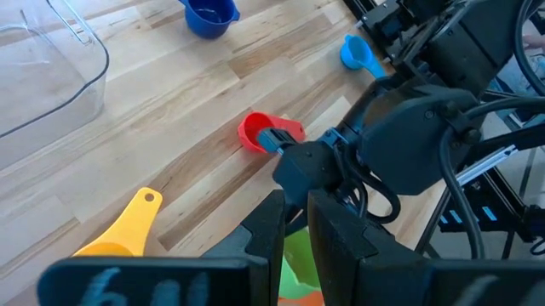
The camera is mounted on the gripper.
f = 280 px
The red plastic cup seen at <258, 120> lies roughly 32.8 centimetres from the fingertips.
